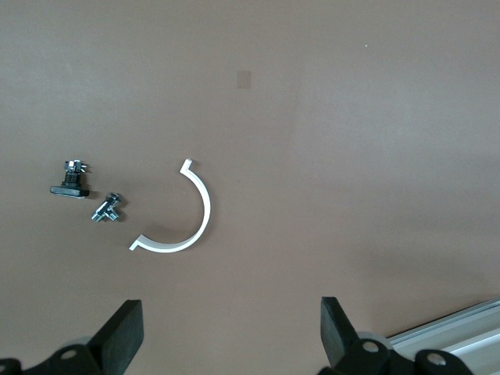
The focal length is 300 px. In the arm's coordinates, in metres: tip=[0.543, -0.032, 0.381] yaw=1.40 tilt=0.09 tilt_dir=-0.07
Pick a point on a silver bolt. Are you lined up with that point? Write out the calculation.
Silver bolt: pixel (434, 358)
Where the gripper would land: (244, 188)
Gap right in the image ≈ 0.068 m
Gap up in the image ≈ 0.019 m, ignoring height (the point only appears below the landing spot because of the viewpoint)
Image right, in the arm's axes = (cos(yaw), sin(yaw)) = (cos(1.40), sin(1.40)) = (0.170, 0.985)
Image up, in the arm's axes = (-sin(yaw), cos(yaw)) = (-0.985, 0.170)
Move = gap right × image right + gap up × image up = 0.068 × (0.170, 0.985) + 0.019 × (-0.985, 0.170) = (-0.007, 0.070) m
New position = tip + move = (0.543, -0.032) + (-0.007, 0.070) = (0.536, 0.038) m
Length of the move = √((-0.007)² + 0.070²) = 0.070 m
Lined up (within 0.02 m)? 0.070 ≥ 0.02, so no
